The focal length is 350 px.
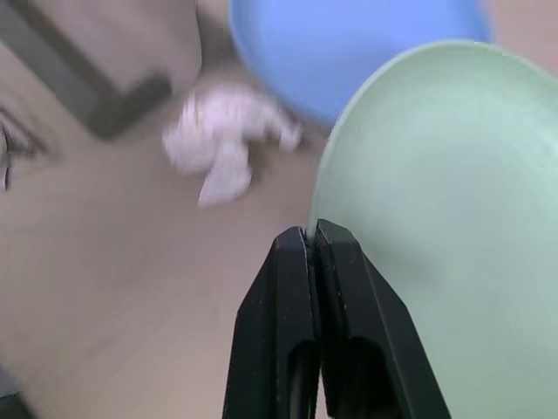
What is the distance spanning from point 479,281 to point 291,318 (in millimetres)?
110

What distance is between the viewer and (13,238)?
0.192 metres

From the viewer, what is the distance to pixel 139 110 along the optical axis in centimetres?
22.7

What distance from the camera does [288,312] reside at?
0.206ft

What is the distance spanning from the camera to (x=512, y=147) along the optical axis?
0.535ft

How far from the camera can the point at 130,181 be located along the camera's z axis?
0.692ft

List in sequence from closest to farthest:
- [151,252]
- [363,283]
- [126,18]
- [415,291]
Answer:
[363,283]
[415,291]
[151,252]
[126,18]

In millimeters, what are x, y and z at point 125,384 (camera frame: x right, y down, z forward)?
(-75, 88, 170)

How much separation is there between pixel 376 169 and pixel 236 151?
116 mm

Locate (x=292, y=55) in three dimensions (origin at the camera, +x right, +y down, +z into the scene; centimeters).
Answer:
(1.2, -10.4, 23.1)

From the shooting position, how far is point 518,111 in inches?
6.39

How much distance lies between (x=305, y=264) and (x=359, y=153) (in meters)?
0.065

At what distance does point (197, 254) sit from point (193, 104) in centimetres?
10.3

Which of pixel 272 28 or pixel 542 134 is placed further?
pixel 272 28

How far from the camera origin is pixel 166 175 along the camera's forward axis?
21.4 cm

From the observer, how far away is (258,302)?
67mm

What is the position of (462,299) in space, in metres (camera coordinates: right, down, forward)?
(0.073, 0.035, 0.133)

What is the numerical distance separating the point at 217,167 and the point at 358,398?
17.6 cm

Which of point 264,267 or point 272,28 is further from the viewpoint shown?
point 272,28

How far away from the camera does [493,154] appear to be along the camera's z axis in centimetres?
15.9

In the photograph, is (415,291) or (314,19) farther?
(314,19)

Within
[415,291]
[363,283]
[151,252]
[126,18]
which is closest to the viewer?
[363,283]

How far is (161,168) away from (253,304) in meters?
0.169
